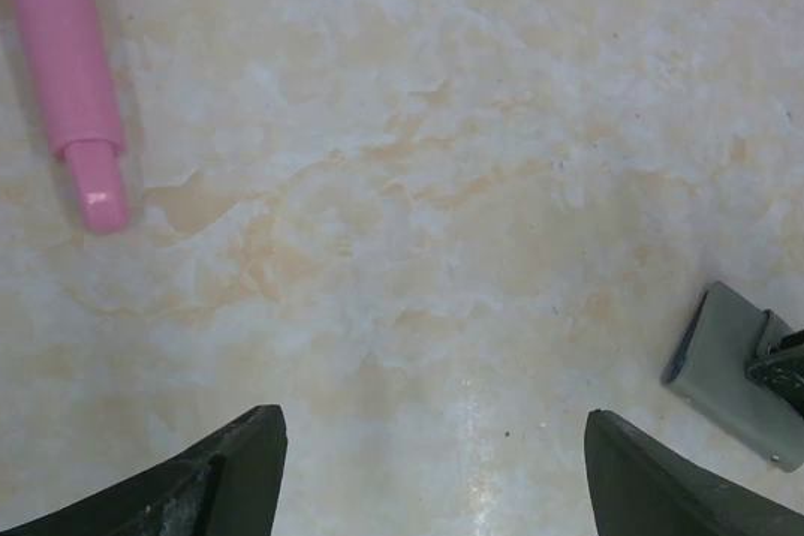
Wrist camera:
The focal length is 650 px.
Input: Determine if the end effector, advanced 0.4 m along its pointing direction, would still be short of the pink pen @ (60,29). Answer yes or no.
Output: No
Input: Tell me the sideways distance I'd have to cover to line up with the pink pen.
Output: The horizontal offset in the image from the tool tip to the pink pen is 0.160 m to the left.
